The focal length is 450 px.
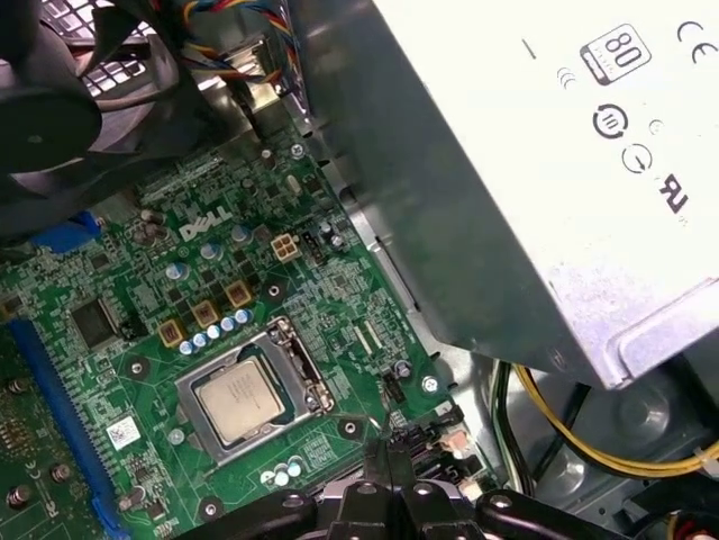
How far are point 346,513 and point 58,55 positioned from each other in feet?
0.454

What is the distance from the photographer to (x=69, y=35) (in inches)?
5.37

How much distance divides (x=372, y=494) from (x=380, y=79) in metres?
0.095

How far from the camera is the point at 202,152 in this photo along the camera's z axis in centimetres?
22.2

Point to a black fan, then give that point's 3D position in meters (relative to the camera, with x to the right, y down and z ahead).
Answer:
[55,113], at (-0.082, -0.044, 0.120)

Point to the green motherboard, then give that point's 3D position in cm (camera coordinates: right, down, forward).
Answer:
(169, 281), at (-9.2, 0.3, 21.6)

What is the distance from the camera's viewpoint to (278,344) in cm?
21.1

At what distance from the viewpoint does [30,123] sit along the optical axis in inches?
4.64

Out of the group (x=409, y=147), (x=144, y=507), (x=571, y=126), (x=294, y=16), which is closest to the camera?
(x=571, y=126)

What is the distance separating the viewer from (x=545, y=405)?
18.3 centimetres

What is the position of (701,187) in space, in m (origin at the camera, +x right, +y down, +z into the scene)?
(0.062, -0.016, 0.079)

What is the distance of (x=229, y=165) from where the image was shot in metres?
0.223

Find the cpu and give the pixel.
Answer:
(239, 404)

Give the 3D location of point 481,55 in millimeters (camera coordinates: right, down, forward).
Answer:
(23, -40, 81)

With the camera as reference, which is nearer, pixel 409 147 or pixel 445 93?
pixel 445 93

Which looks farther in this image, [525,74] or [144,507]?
[144,507]

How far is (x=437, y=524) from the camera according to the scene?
0.089 meters

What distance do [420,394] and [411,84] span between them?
6.29 inches

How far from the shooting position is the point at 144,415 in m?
0.210

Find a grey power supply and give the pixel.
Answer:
(540, 169)
